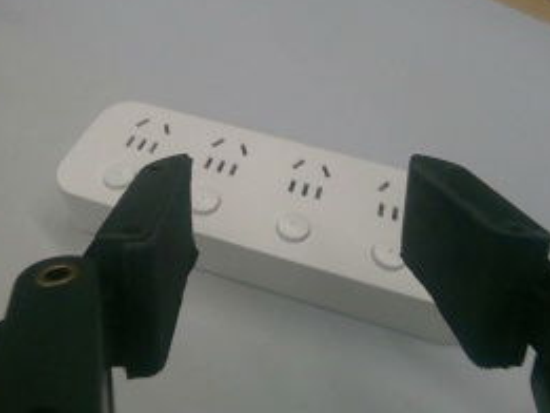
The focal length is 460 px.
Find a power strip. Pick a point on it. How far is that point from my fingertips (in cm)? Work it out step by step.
Where the fingertips would meet: pixel (284, 186), depth ≈ 11.2 cm
Power strip: pixel (296, 205), depth ≈ 20.7 cm
Forward = object depth - fingertip depth = 20.7 - 11.2 = 9.5 cm
Right of the fingertips ≈ 1.3 cm
Down from the fingertips ≈ 1.4 cm
Distance = sqrt(forward^2 + right^2 + down^2) = sqrt(9.5^2 + 1.3^2 + 1.4^2) = 9.7 cm
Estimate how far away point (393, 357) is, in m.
0.195
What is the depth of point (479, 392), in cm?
18.7
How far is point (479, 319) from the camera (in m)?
0.077
